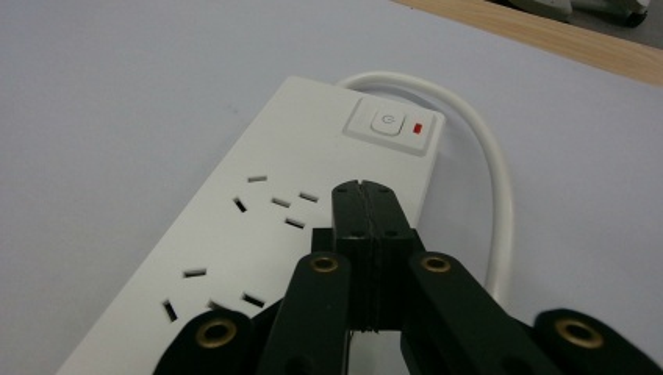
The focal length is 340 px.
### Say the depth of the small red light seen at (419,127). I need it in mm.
155 mm

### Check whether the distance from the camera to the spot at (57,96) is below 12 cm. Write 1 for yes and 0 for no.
0

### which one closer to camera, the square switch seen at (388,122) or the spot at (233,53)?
the square switch seen at (388,122)

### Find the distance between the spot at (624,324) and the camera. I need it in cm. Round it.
13 cm

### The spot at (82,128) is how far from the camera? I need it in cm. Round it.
19 cm

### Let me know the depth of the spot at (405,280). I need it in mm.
73 mm

